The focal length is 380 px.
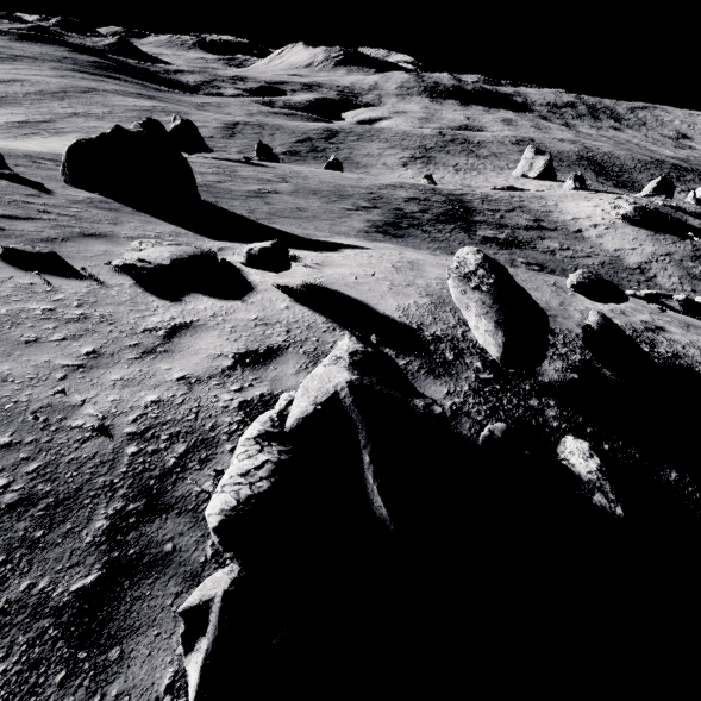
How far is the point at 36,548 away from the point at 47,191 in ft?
31.3

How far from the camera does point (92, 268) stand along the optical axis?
17.7 feet

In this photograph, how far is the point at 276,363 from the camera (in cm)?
389

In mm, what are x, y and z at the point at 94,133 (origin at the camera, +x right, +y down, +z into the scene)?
(-35852, -30376, 53530)

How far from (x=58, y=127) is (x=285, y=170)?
5430 centimetres

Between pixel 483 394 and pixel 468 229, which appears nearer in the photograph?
pixel 483 394

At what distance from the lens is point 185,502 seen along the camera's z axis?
243 cm

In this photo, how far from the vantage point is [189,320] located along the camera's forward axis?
14.8 feet

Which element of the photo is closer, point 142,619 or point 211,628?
point 211,628

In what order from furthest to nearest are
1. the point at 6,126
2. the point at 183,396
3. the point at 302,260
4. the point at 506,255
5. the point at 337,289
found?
the point at 6,126
the point at 506,255
the point at 302,260
the point at 337,289
the point at 183,396

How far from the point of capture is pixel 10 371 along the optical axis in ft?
10.1

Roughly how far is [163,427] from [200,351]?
3.76 feet

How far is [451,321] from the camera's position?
18.7 ft

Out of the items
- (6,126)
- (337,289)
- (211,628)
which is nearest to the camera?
(211,628)

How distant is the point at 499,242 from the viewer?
1773 centimetres

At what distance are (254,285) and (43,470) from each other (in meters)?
3.94

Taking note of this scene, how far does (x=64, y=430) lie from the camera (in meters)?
2.73

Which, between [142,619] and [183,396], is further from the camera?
[183,396]

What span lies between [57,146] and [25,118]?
2276 inches

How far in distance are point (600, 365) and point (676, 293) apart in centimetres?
1805

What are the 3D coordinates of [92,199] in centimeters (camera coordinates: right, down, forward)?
(-612, -358, 906)

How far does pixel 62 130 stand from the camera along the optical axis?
5423 centimetres

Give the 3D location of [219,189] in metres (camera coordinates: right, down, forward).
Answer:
(-5.23, -6.42, 15.22)
